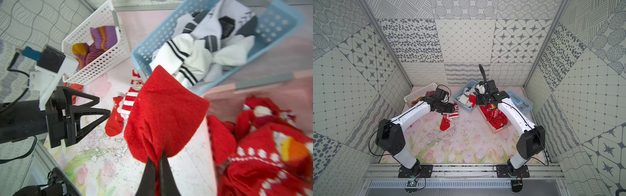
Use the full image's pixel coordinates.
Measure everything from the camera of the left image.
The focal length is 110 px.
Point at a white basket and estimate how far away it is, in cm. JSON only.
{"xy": [101, 64], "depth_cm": 41.2}
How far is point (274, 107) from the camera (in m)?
0.199
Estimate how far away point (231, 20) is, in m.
0.256
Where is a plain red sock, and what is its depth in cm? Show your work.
Pixel: (166, 110)
Opposite edges: (134, 102), (188, 141)
Size in the image = sqrt((188 - 134)^2 + (141 - 102)^2) = 67 px
Physical size: about 6.4 cm
Distance = focal length * physical size / size in the image = 110 * 6.4 / 67 = 10.5 cm
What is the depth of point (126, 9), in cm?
50.9
